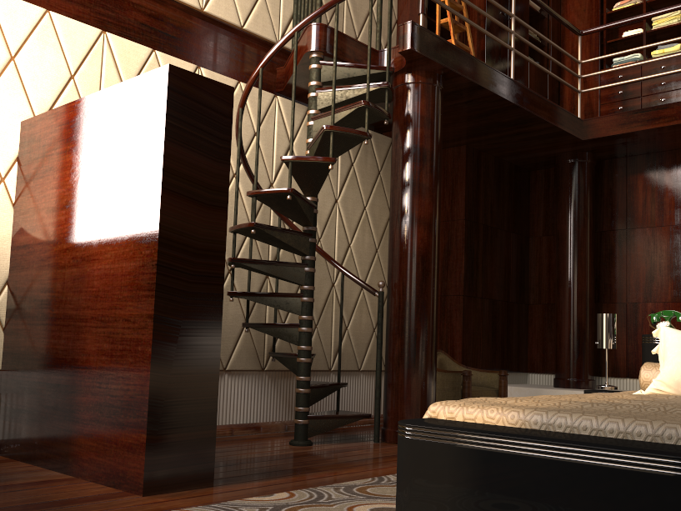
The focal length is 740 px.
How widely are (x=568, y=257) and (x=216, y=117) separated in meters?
3.90

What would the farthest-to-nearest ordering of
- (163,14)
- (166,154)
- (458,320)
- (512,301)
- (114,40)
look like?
(512,301) → (458,320) → (163,14) → (114,40) → (166,154)

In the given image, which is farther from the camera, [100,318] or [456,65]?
[456,65]

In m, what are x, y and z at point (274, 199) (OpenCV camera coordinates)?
(-0.34, -0.29, 3.89)

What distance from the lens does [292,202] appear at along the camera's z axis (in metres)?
3.89

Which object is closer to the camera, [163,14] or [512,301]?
[163,14]

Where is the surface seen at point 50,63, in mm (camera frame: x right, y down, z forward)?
(-1426, -941, 3694)

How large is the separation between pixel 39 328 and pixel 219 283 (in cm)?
93

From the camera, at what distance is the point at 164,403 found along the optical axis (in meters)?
2.64

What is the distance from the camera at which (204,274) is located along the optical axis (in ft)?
9.19

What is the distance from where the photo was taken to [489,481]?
1.87 meters

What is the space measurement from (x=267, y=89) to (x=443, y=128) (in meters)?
1.44

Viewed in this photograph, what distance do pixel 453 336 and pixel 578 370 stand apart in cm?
104

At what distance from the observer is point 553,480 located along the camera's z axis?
5.76 ft

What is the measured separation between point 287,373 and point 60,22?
241 centimetres

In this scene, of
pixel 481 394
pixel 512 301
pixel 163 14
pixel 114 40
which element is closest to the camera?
pixel 114 40

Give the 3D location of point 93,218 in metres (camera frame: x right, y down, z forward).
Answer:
(-0.99, -0.15, 2.99)

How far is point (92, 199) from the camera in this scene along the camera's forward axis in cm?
302

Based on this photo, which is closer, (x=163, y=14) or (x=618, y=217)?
(x=163, y=14)

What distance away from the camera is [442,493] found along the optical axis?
6.44 ft

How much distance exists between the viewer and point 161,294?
105 inches

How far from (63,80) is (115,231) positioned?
1274 millimetres

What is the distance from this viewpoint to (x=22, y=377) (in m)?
3.27
